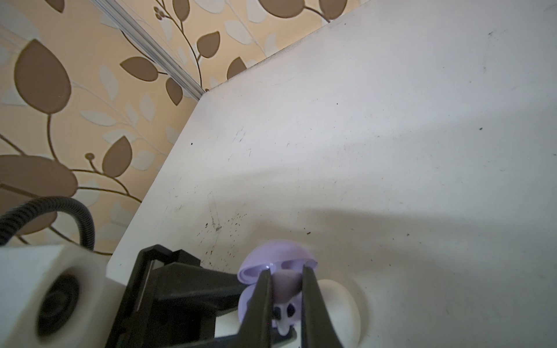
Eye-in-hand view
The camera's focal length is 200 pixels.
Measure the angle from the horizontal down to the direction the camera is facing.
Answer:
approx. 42 deg
